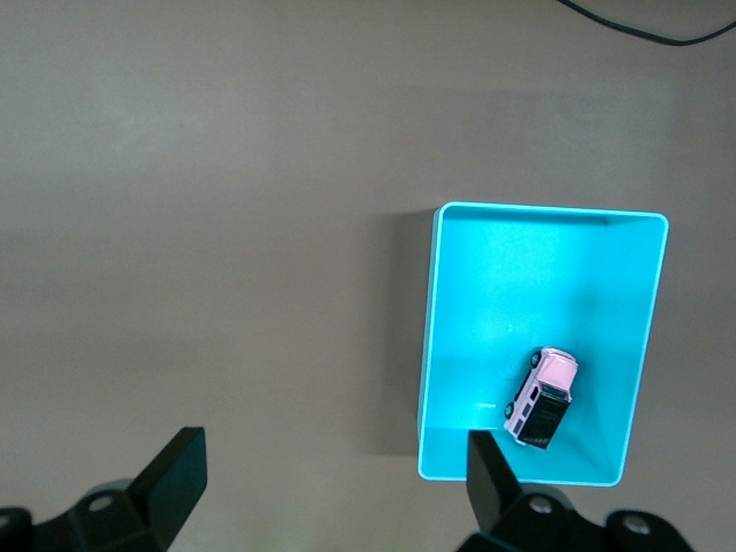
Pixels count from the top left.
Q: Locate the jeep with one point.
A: [541, 397]
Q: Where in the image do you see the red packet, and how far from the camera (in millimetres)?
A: No red packet in view.
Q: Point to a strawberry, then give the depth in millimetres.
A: Strawberry not found.
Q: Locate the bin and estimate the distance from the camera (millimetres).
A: [541, 276], 540 millimetres
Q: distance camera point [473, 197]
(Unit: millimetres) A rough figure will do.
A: Around 518 millimetres.
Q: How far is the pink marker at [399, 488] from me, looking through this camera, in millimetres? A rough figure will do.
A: Not visible.
